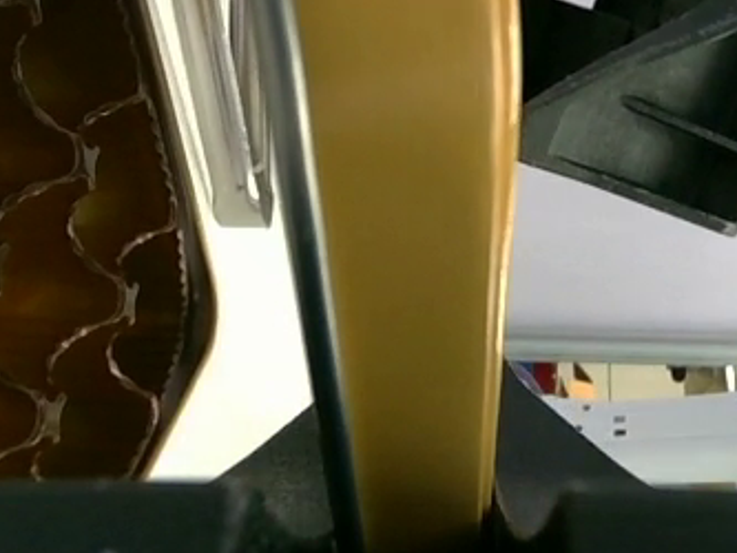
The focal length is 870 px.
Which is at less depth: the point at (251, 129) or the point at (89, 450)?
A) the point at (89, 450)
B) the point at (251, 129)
A)
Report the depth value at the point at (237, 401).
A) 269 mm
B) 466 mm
B)
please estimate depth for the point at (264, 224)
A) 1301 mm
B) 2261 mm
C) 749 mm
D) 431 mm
D)
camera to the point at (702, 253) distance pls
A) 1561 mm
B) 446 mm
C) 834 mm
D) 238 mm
C)
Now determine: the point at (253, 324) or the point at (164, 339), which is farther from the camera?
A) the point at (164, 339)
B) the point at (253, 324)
B)
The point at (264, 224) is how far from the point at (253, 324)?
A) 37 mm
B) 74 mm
B)
